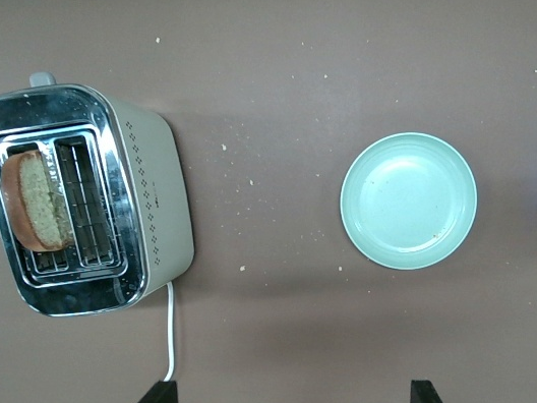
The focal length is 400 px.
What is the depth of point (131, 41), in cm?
56.5
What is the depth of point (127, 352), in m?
0.637
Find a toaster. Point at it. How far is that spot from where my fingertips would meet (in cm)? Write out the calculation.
Where the fingertips would meet: at (295, 388), depth ≈ 16.4 cm
Toaster: at (108, 151), depth ≈ 41.0 cm
Ahead = object depth - fingertip depth = 41.0 - 16.4 = 24.6 cm
Right of the fingertips ≈ -21.2 cm
Down from the fingertips ≈ -15.5 cm
Total distance = √(ahead² + right² + down²) = √(24.6² + (-21.2)² + (-15.5)²) = 36.0 cm
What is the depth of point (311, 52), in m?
0.564
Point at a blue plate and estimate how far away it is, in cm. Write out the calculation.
Position in the image: (409, 196)
Edges: (408, 132), (408, 269)
Apparent span = 269 - 132 = 137 px
Actual span ≈ 19.9 cm
Depth = focal length · actual span / apparent span = 400 · 19.9 / 137 = 58.1 cm
